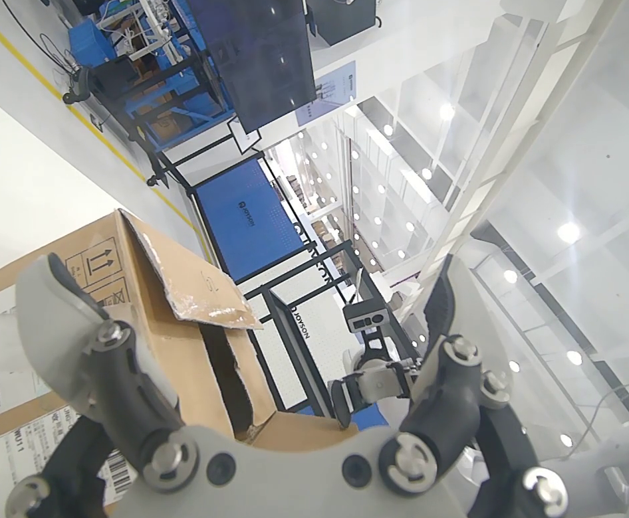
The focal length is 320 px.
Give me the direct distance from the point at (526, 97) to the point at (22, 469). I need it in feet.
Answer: 24.6
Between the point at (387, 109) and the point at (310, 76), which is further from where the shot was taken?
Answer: point at (387, 109)
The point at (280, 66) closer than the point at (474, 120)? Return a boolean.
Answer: true
